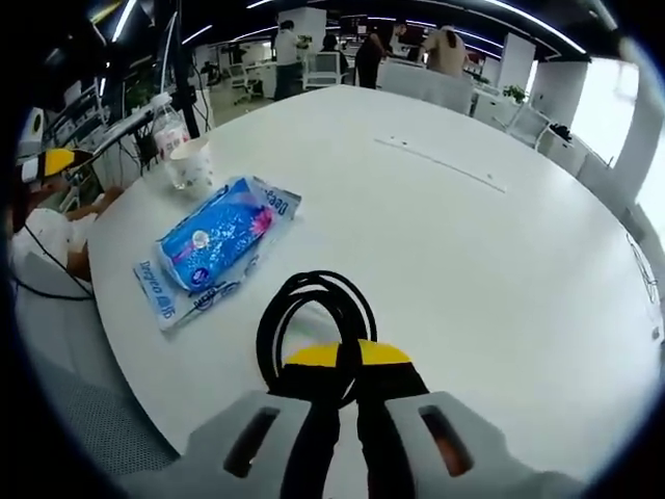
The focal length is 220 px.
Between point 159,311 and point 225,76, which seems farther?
point 225,76

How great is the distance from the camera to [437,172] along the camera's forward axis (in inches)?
14.13

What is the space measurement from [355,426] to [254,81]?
483.3cm

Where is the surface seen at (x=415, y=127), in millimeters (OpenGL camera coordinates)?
(196, 314, -510)

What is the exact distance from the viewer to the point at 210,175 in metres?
0.279

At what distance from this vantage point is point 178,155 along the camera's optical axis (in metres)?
0.251

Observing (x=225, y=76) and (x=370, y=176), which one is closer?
(x=370, y=176)

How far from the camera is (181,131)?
0.830 feet

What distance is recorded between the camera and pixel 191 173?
9.79 inches

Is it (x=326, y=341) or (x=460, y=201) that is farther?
(x=460, y=201)

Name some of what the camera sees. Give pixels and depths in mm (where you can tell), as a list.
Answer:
- wide white tabletop (488, 239): 258 mm
- wipes pack (213, 234): 214 mm
- coiled black cable (312, 317)

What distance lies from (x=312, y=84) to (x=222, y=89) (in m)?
2.740

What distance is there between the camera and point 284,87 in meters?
2.897

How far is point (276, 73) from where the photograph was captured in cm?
273.8

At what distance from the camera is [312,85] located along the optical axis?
95.38 inches

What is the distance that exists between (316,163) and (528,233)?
385mm

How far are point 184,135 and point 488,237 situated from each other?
1.636ft

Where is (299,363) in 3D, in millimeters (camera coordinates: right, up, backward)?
(-18, -51, -83)
